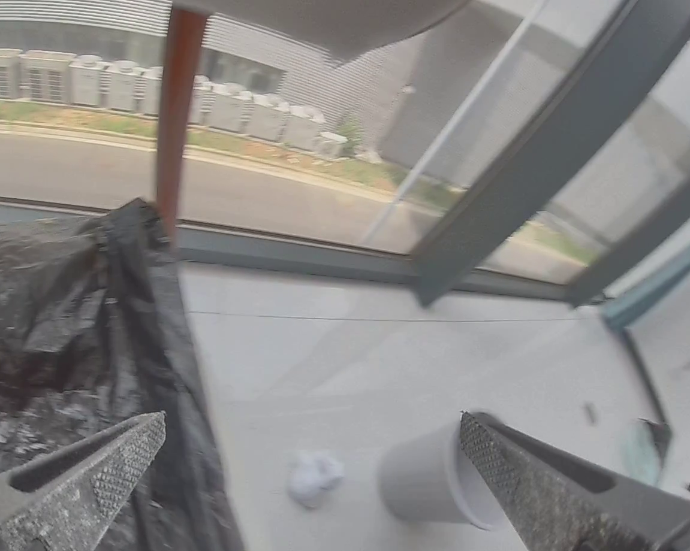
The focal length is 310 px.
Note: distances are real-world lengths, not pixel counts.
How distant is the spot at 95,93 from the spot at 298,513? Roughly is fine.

33 in or so.

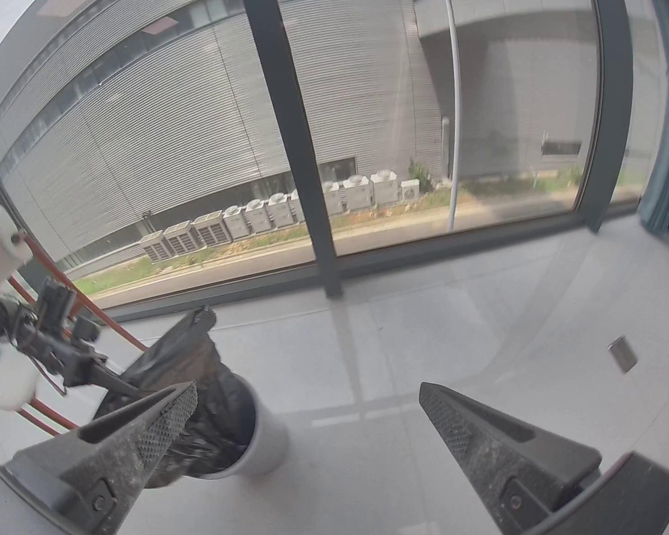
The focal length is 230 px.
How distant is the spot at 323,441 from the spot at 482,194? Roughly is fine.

40 in or so.

